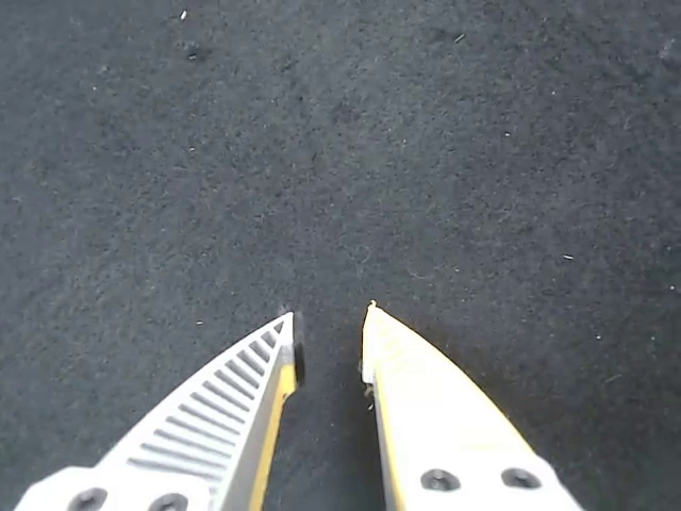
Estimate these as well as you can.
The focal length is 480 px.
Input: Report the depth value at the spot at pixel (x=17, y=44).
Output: 6.7 in.
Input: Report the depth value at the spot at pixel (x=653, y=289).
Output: 5.8 in.
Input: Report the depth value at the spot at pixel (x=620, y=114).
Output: 6.2 in.
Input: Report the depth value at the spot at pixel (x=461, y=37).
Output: 6.5 in.
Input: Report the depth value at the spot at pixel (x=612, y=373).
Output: 5.7 in.
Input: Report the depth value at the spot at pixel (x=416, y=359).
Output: 4.3 in.
